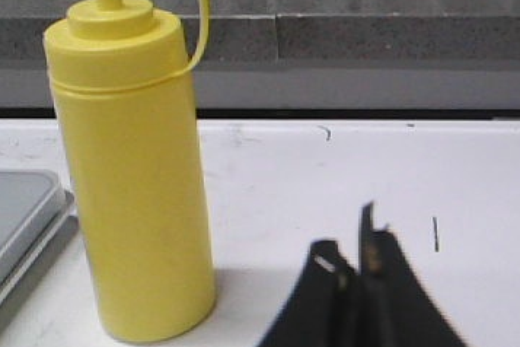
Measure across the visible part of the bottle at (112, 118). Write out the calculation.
Real size ≈ 6.1 cm
Edge pixels: (59, 120), (195, 117)
Apparent size = √((195 − 59)² + (120 − 117)²) = 136 px
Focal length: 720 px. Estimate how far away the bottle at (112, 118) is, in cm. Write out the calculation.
Depth = focal length × real size ÷ apparent size = 720 × 6.1 ÷ 136 = 32.3 cm
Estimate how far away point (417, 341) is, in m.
0.08
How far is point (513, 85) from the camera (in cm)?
59.5
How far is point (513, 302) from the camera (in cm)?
39.6
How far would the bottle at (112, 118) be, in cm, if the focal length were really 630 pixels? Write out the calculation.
Depth = focal length × real size ÷ apparent size = 630 × 6.1 ÷ 136 = 28.3 cm
